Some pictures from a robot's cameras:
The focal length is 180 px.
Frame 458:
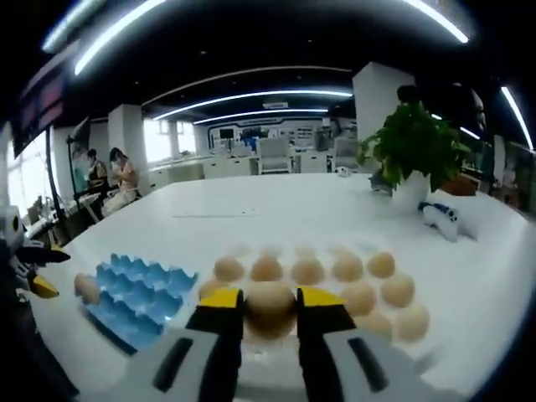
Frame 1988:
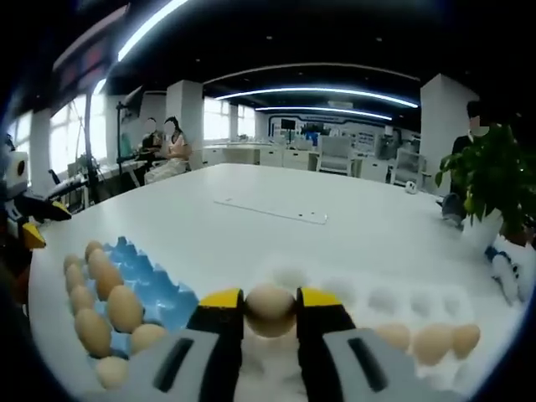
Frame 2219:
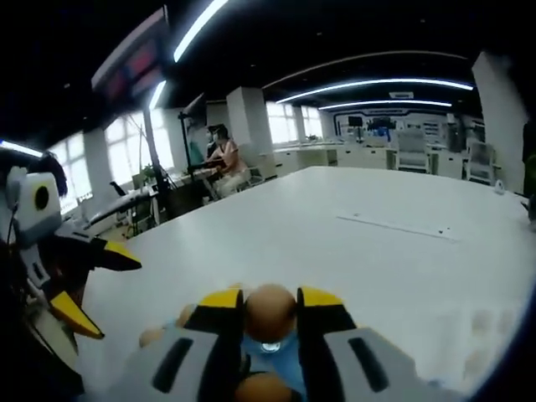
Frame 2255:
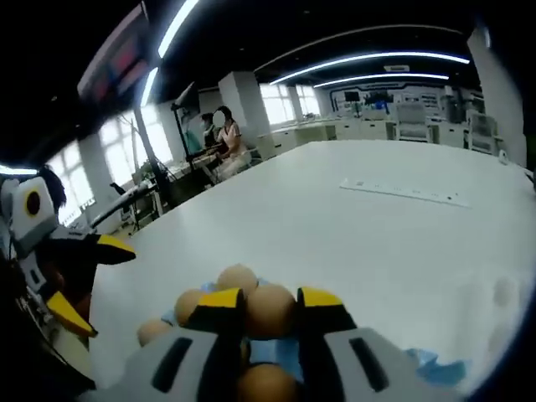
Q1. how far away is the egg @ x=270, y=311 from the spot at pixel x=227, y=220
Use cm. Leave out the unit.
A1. 28.0

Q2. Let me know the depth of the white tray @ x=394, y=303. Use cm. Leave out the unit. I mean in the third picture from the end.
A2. 15.3

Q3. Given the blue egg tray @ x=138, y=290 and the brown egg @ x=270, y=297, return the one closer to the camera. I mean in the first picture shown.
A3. brown egg

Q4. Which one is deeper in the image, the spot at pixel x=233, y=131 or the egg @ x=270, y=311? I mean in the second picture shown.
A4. spot at pixel x=233, y=131

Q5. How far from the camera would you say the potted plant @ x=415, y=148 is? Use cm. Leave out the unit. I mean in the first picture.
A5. 32.7

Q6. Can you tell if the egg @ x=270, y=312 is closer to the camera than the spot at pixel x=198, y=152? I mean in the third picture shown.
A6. yes

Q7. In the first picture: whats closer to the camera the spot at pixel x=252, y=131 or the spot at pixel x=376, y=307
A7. spot at pixel x=376, y=307

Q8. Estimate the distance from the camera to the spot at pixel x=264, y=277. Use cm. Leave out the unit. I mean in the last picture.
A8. 19.4

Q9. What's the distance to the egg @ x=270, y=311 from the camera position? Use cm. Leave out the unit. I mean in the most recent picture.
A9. 8.8

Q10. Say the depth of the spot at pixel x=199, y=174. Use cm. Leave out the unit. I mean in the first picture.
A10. 355.5

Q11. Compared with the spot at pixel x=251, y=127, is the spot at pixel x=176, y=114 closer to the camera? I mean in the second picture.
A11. yes

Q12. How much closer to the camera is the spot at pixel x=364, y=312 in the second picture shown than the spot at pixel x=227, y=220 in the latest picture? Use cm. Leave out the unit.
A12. 20.2

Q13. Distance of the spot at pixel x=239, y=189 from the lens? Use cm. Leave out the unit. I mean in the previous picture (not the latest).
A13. 209.4

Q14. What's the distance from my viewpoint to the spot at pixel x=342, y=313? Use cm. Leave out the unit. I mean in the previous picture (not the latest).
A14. 6.7

